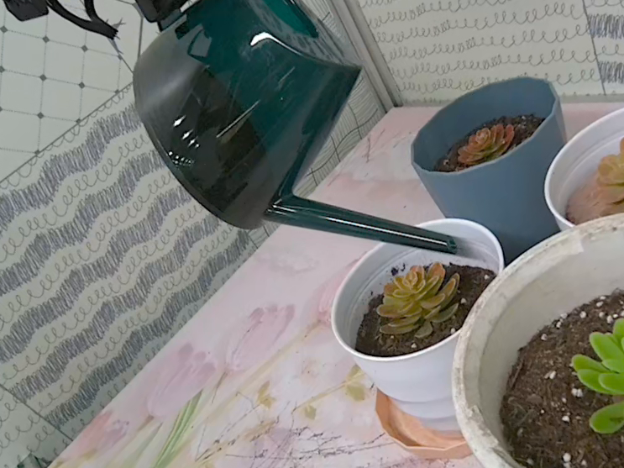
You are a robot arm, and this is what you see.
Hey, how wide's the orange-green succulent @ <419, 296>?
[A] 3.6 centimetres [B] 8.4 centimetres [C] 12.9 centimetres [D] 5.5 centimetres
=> D
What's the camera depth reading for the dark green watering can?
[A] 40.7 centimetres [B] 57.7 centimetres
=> A
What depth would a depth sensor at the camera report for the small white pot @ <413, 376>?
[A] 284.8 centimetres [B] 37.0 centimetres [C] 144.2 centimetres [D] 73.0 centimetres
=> B
